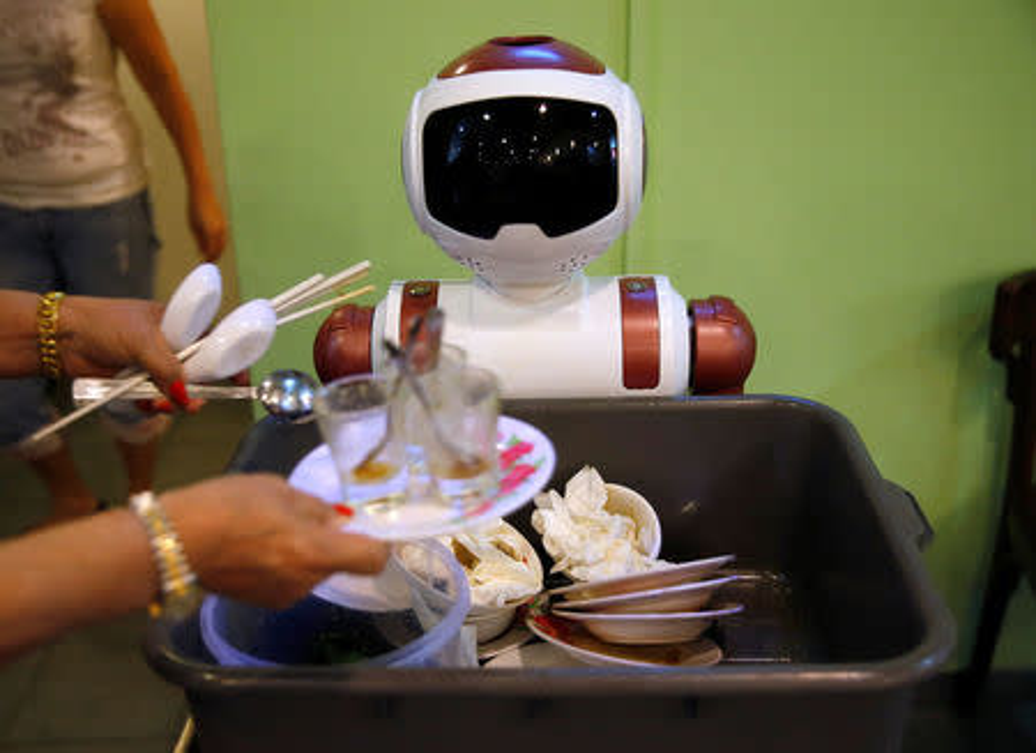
Operator: How far apart are the white bowl at pixel 648,625 and the plastic container at pixel 355,620 in real space, point to point?
Robot: distance from the white bowl at pixel 648,625 to the plastic container at pixel 355,620 is roughly 211 mm
Operator: Estimate, in the real 3D scene, the distance from the metal spoon at pixel 270,392 to the white plate at pixel 436,514.
Robot: Taking depth into account, the metal spoon at pixel 270,392 and the white plate at pixel 436,514 are 281 mm apart.
Operator: How far is the point at 254,148 from the point at 625,189?
Robot: From the point at 254,148 to the point at 625,189 it is 501 mm.
Operator: The plastic container at pixel 355,620 or the white plate at pixel 436,514, farther from camera?
Robot: For the plastic container at pixel 355,620 versus the white plate at pixel 436,514, the deeper object is the plastic container.
Operator: distance the point at 691,491 and the point at 645,431
Robot: The point at 691,491 and the point at 645,431 are 64 mm apart.
Operator: Check: the white bowl at pixel 648,625 nearer than 500 mm to camera? Reply YES or NO.
Robot: NO
